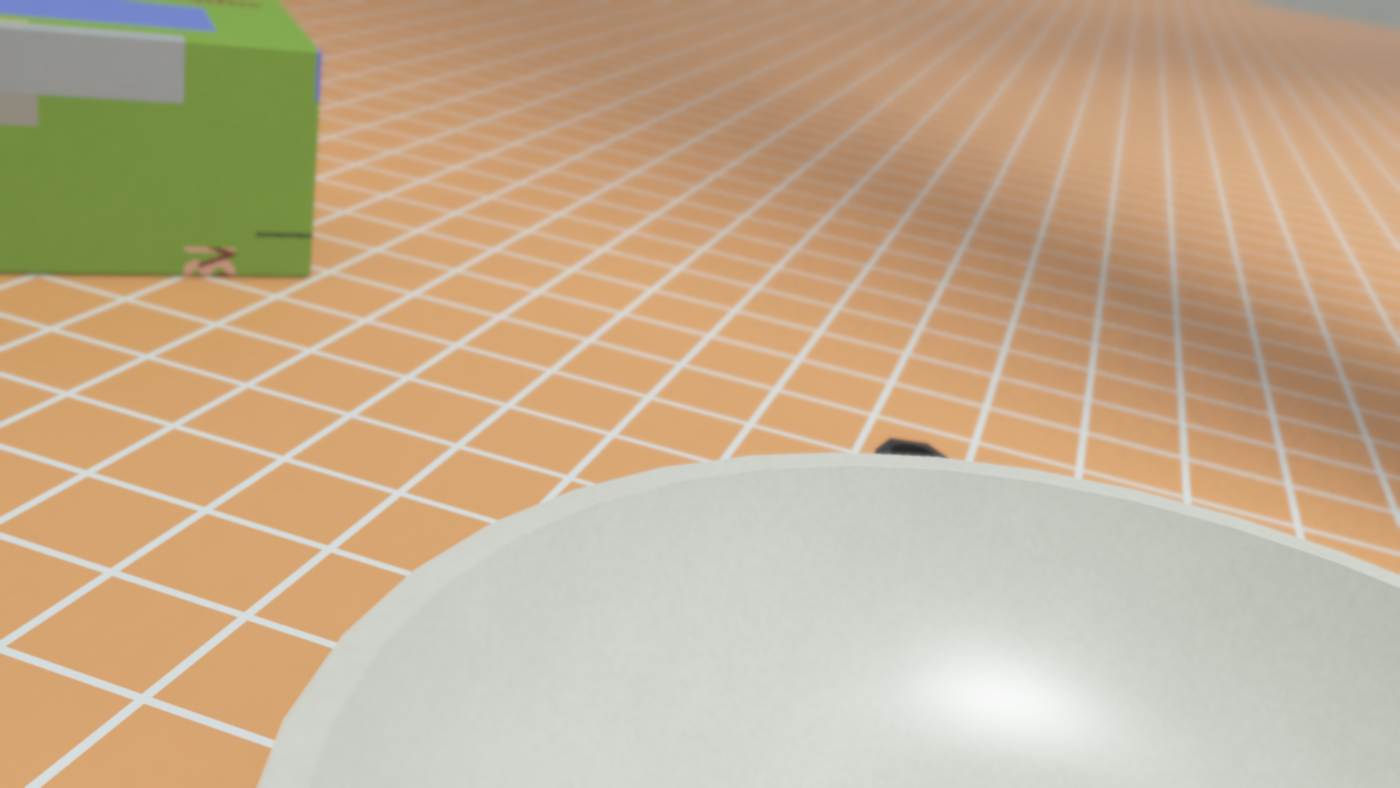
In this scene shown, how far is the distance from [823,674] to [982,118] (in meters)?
0.396

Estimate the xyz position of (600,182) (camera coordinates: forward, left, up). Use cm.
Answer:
(33.1, 2.4, 5.0)

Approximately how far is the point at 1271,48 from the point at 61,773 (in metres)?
0.956

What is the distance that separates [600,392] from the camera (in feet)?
0.705

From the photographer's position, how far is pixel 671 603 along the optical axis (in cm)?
12.7

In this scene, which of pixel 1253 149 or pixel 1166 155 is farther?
pixel 1253 149

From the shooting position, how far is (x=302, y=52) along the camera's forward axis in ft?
0.734

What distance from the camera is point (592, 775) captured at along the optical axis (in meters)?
0.114

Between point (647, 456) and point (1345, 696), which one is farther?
point (647, 456)

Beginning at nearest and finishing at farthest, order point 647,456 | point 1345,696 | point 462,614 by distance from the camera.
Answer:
point 462,614 < point 1345,696 < point 647,456

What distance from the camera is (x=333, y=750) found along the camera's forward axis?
8.9 centimetres

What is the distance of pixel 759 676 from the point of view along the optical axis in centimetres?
12.9

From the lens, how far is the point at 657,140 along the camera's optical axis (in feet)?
1.254

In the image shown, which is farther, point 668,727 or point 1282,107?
point 1282,107

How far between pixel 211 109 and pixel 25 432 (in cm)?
6.9

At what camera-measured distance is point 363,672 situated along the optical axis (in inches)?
3.74

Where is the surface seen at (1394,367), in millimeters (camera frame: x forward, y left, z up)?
(294, -147, 6)

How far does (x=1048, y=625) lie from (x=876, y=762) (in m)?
0.024

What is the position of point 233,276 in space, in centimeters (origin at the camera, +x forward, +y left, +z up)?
(23.5, 7.9, 2.0)

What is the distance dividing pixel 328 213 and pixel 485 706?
18.7cm

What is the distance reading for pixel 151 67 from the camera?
0.708 feet

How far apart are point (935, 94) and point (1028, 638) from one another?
0.419 meters

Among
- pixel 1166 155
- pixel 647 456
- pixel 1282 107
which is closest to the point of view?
pixel 647 456
